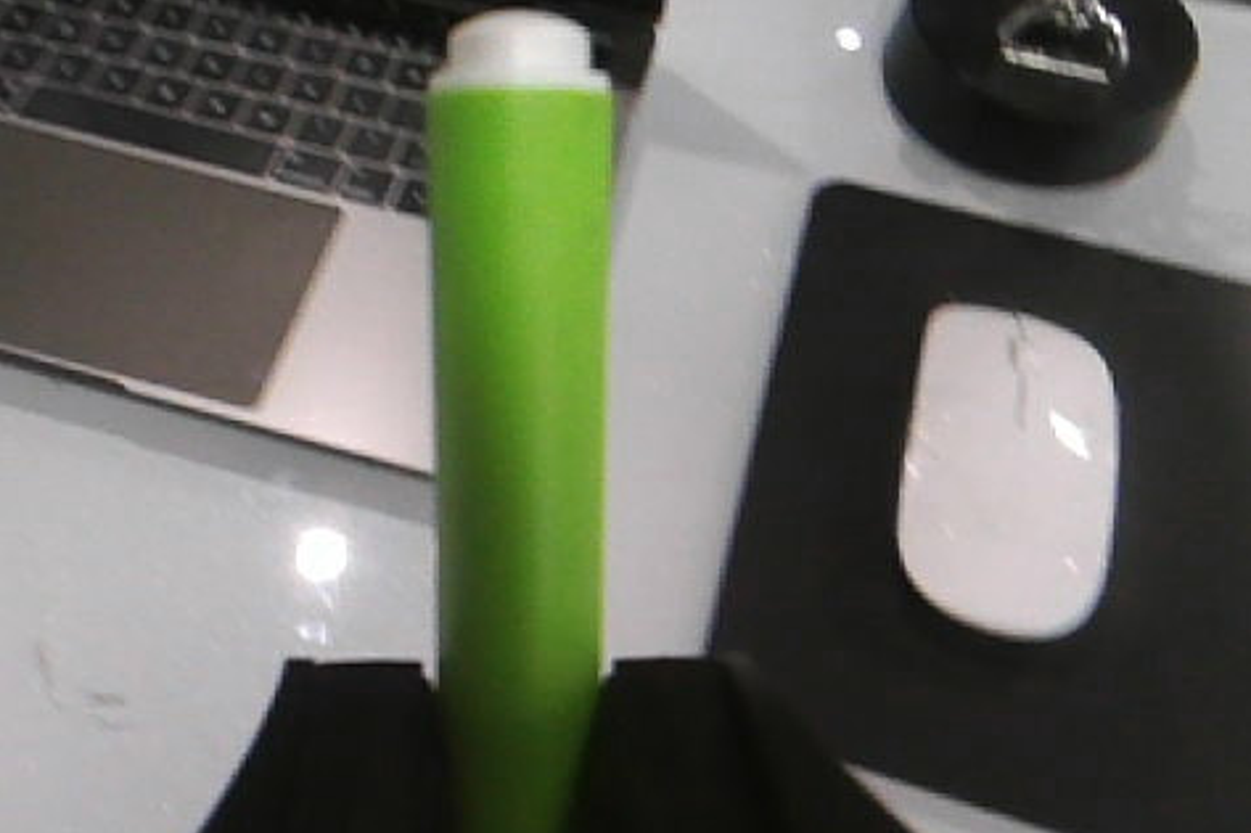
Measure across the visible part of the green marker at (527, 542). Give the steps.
Actual span ≈ 1.3 cm
Opposite edges: (440, 542), (601, 542)
Apparent span = 601 − 440 = 161 px
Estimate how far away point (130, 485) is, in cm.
38.9
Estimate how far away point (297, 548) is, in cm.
37.9
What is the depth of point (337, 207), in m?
0.442
